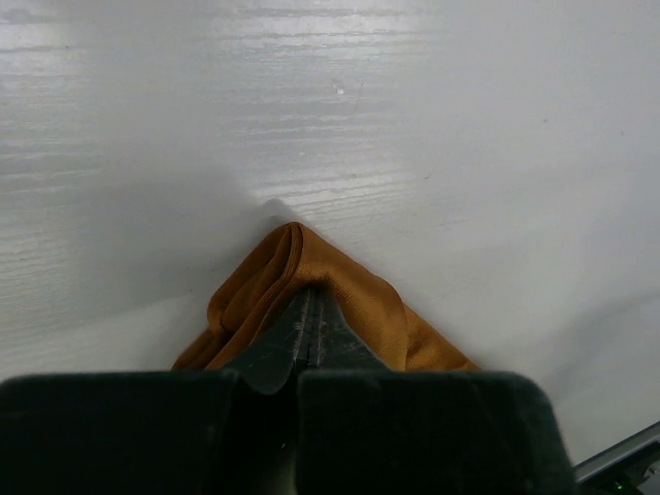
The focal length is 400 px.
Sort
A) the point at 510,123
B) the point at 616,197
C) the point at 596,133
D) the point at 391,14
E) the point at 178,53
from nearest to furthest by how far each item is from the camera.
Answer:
1. the point at 178,53
2. the point at 391,14
3. the point at 510,123
4. the point at 596,133
5. the point at 616,197

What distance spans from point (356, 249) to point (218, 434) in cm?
14.4

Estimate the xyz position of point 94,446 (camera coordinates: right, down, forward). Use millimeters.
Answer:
(-18, 15, 30)

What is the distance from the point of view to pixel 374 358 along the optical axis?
0.084 meters

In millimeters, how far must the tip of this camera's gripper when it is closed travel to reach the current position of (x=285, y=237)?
25

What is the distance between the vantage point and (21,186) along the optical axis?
116 mm

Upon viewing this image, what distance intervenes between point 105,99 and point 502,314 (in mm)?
227

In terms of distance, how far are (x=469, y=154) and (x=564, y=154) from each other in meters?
0.063

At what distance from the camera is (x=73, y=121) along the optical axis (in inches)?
4.51

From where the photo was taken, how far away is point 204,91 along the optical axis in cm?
12.5

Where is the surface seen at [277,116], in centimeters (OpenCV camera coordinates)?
(-1.9, -4.7, 13.8)

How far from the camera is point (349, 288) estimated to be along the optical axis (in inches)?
6.28

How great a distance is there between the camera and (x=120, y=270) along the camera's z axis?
139mm

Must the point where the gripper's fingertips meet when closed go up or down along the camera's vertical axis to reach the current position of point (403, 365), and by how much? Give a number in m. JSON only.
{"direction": "down", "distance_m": 0.037}

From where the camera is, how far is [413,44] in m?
0.146

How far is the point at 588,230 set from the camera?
9.50 inches

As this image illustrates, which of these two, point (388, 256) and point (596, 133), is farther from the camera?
point (596, 133)

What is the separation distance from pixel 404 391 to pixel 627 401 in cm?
48.7

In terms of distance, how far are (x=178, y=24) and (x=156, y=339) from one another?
110 mm

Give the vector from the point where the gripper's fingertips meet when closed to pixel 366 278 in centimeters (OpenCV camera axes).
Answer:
(2.0, -0.5, 2.0)

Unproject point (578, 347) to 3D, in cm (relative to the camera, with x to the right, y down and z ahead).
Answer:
(18.6, 7.1, 30.3)

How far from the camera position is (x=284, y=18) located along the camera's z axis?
0.410ft

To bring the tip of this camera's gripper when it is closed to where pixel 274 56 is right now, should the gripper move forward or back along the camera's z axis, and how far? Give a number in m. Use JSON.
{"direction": "back", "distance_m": 0.021}

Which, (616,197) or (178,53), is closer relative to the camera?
(178,53)

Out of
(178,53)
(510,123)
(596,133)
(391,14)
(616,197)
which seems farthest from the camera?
(616,197)

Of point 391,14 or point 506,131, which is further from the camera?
point 506,131

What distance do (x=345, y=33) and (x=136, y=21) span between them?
0.064 m
